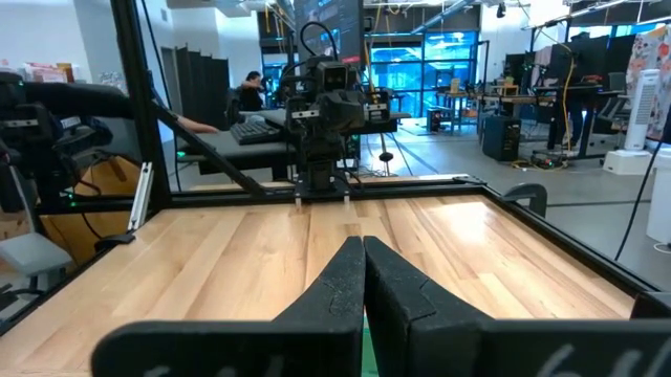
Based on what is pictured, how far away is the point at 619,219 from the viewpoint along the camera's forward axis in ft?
8.777

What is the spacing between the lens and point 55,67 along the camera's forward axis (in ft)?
8.053

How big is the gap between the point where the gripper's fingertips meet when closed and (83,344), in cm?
39.6

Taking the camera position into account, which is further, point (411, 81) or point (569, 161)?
point (411, 81)

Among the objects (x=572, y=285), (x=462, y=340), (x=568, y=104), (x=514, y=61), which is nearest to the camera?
(x=462, y=340)

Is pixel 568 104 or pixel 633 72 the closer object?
pixel 633 72

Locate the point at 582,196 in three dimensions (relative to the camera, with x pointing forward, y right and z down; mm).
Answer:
(3176, 2348, 50)

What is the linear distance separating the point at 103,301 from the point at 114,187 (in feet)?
2.827

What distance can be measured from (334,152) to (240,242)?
28.6 cm

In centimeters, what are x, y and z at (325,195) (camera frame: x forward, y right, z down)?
(75.7, -1.6, 1.0)

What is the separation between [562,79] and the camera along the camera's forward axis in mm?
4277

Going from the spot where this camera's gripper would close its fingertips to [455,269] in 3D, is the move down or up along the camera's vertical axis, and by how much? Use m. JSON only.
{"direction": "down", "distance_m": 0.091}

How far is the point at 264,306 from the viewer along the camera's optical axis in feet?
1.343

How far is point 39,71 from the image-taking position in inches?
92.23

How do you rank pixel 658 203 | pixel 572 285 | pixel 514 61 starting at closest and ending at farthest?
pixel 572 285, pixel 658 203, pixel 514 61

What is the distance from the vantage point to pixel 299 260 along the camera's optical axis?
51.9 cm

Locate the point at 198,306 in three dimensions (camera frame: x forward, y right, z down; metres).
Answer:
(0.414, -0.163, 0.141)

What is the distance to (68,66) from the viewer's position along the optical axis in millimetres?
2553

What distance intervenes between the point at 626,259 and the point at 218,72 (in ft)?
16.523

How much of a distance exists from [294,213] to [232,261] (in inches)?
8.23

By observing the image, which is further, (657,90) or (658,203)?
(657,90)

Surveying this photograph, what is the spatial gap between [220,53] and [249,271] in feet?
16.932

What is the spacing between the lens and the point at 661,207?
7.445ft

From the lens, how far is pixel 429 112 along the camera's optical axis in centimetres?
559.2

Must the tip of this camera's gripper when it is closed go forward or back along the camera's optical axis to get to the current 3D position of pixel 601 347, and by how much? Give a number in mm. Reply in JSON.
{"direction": "back", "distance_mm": 73}

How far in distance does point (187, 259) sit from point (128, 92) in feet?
1.281

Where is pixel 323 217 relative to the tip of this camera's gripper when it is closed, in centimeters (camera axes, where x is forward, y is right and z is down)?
(57.3, -2.9, 3.4)
